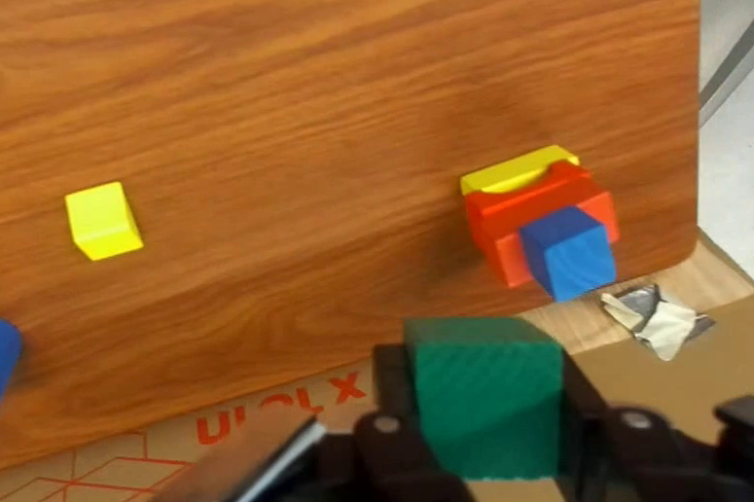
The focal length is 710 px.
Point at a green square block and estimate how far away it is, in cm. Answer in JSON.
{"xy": [486, 401], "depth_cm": 15.5}
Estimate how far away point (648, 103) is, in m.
0.431
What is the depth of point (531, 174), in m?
0.404
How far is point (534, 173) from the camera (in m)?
0.405
